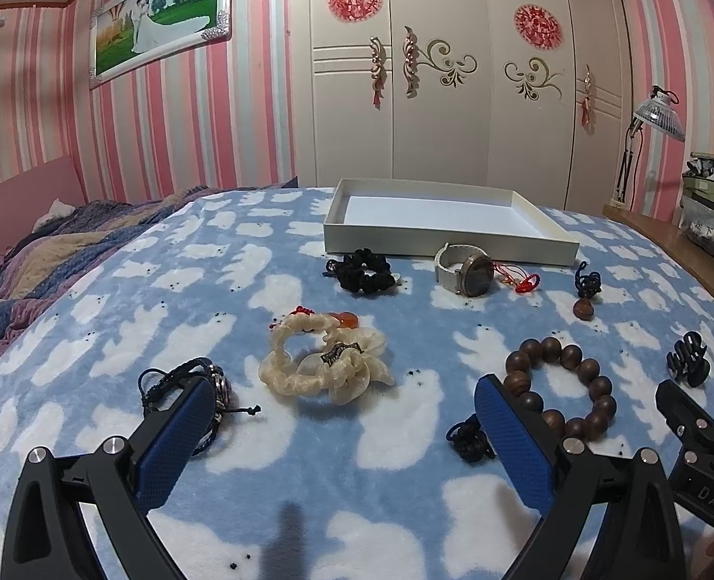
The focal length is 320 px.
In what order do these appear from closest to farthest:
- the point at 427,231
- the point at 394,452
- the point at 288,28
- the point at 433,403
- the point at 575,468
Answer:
the point at 575,468 < the point at 394,452 < the point at 433,403 < the point at 427,231 < the point at 288,28

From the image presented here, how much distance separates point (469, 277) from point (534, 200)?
3.530 feet

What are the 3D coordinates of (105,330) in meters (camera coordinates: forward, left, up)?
(0.229, 0.238, -0.039)

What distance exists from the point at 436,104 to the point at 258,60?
116.3cm

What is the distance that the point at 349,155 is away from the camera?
122.9cm

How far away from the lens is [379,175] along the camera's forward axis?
124.6 cm

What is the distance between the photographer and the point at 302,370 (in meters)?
0.204

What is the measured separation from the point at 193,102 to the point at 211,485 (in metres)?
2.220

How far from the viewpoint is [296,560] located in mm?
103

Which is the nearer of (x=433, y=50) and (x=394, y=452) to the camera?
(x=394, y=452)

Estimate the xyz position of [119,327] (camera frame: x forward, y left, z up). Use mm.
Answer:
(236, 223, -35)

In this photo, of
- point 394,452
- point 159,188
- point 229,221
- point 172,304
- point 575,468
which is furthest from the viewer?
point 159,188

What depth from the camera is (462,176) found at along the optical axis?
45.50 inches

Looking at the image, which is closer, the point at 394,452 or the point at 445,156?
the point at 394,452

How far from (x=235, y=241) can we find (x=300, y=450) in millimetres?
311

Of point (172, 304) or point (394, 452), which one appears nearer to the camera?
point (394, 452)

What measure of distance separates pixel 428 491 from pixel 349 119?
4.223ft

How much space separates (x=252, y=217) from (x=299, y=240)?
0.417ft

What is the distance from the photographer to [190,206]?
56.6 cm

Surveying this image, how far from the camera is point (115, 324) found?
0.783ft

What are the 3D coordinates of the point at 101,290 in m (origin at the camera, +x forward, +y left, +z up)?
(0.290, 0.304, 0.000)

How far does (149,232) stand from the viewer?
0.445 meters

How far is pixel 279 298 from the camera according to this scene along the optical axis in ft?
0.936
